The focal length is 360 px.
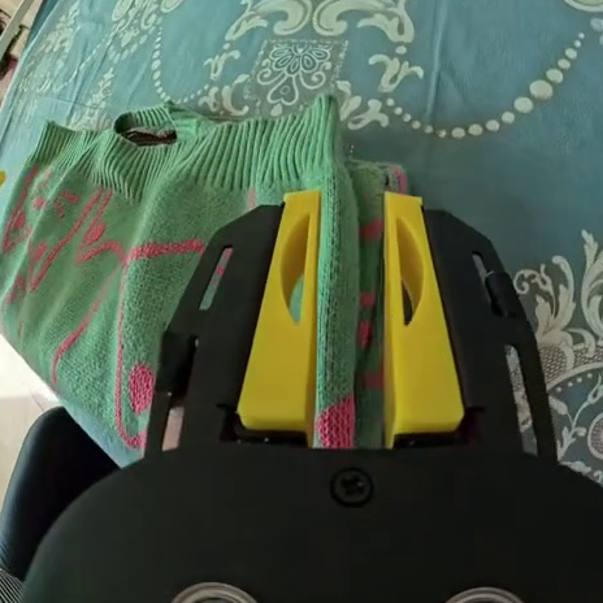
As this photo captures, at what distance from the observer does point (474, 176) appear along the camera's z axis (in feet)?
0.923

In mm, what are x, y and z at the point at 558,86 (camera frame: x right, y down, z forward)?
(240, -189, 240)

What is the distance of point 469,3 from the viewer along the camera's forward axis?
0.274 metres

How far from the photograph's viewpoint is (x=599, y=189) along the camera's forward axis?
0.228 metres

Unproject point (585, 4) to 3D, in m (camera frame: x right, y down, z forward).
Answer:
(0.298, -0.295, 0.213)

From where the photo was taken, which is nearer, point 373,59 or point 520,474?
point 520,474

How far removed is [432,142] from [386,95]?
7.5 centimetres

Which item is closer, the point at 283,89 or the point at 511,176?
the point at 511,176

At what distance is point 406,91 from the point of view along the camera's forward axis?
311 mm

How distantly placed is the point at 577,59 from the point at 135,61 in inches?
26.83

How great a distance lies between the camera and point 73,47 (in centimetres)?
66.6

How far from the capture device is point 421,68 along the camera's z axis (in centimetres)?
30.4

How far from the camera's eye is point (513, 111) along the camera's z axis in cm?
26.2

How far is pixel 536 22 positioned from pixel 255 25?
369 mm

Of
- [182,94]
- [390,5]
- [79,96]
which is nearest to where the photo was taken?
[390,5]

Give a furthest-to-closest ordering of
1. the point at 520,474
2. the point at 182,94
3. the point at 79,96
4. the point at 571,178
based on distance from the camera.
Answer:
1. the point at 79,96
2. the point at 182,94
3. the point at 571,178
4. the point at 520,474

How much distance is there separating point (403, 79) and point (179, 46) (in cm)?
39.1

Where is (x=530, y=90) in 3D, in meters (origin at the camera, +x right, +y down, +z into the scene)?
(0.214, -0.188, 0.253)

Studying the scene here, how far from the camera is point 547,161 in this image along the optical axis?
0.250m

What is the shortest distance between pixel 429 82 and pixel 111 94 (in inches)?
22.31

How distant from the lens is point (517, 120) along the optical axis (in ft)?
0.856

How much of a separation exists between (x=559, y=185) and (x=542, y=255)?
6.4 cm
